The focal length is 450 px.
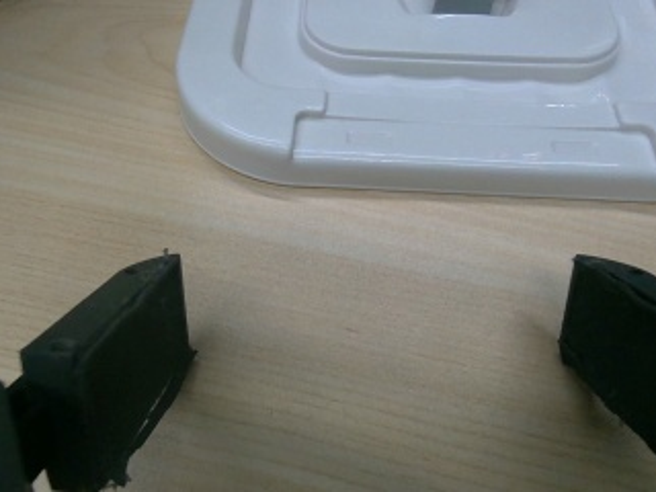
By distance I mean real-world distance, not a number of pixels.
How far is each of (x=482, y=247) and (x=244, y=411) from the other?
0.07m

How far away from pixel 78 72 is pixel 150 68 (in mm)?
23

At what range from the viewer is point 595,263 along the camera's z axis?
7.7 centimetres

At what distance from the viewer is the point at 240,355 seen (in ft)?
0.33

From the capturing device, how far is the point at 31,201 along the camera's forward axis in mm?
121

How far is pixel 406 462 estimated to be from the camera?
8.9 centimetres

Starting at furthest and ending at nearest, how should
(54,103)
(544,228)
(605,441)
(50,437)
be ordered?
1. (54,103)
2. (544,228)
3. (605,441)
4. (50,437)

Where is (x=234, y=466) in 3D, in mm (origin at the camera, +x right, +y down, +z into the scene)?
(-19, 44, 89)

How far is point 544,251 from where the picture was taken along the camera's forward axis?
11.1cm

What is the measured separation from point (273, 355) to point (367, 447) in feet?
0.09

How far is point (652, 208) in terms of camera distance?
0.12m

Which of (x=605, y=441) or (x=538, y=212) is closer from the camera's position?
(x=605, y=441)

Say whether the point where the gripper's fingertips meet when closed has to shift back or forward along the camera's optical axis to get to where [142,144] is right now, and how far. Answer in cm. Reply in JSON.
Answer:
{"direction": "forward", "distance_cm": 1.8}

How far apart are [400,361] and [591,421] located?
41 millimetres

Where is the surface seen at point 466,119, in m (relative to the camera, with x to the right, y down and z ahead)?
(0.038, -0.035, 0.122)

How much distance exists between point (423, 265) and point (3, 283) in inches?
4.07

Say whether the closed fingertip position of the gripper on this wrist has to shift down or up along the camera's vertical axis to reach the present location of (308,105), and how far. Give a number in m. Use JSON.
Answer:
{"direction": "up", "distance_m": 0.044}

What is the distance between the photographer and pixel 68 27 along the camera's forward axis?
156 millimetres

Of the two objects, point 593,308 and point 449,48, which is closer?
point 593,308

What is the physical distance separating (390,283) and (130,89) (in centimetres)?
10.3

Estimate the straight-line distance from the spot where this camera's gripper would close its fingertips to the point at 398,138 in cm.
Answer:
3.5

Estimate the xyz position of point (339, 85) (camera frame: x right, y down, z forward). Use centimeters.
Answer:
(0.3, -4.8, 13.3)

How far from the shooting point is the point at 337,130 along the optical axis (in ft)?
0.38

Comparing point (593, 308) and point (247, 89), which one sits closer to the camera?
point (593, 308)

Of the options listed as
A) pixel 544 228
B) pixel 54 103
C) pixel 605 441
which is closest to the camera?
pixel 605 441

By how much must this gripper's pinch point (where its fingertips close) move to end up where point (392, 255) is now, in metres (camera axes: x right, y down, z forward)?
(0.006, -0.004, -0.001)

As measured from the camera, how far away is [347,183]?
11.8 centimetres
